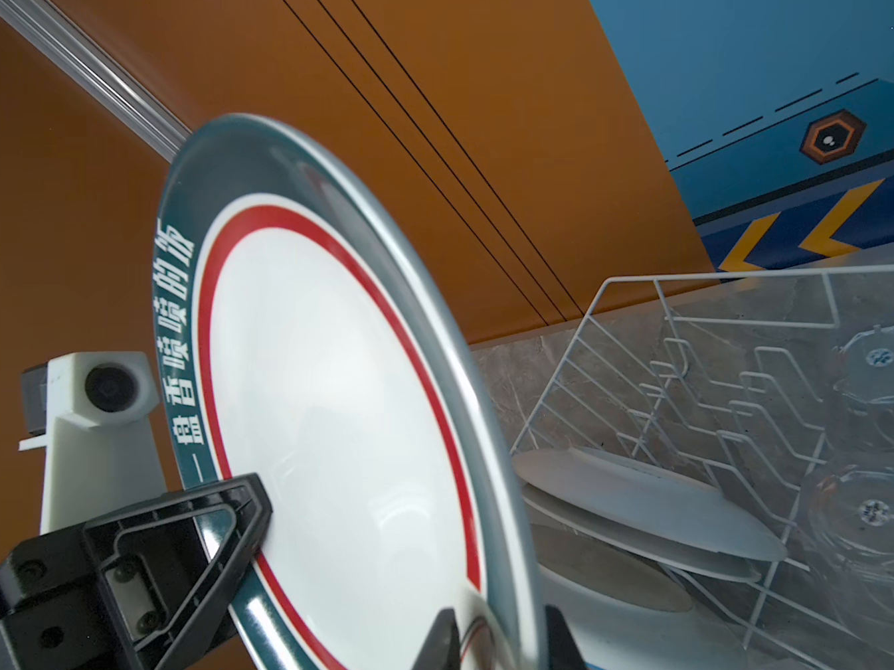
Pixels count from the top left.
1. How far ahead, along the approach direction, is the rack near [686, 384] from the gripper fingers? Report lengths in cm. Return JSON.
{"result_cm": 35.6}
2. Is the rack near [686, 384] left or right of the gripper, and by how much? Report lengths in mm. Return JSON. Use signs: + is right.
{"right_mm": 208}
